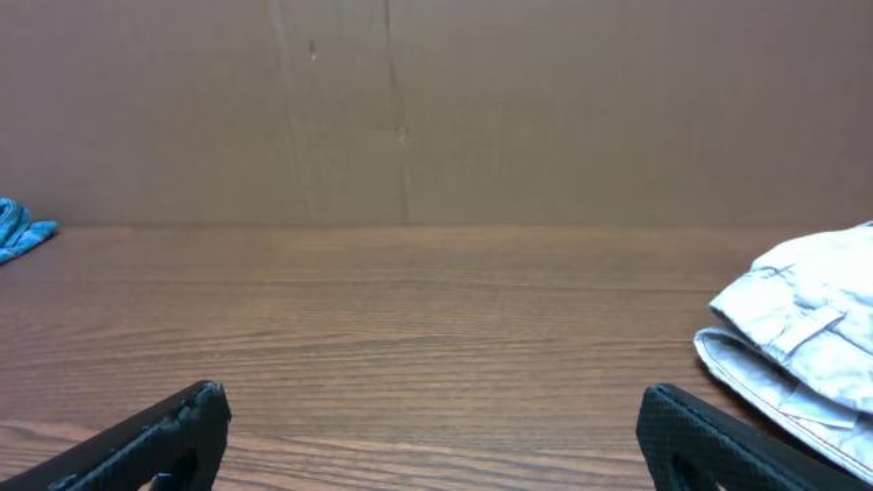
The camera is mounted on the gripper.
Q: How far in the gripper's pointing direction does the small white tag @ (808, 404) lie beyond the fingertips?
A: 14.0 centimetres along the approach axis.
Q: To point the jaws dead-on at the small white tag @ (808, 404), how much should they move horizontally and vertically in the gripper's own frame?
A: It's 23.7 centimetres to the right and 13.7 centimetres down in the gripper's frame.
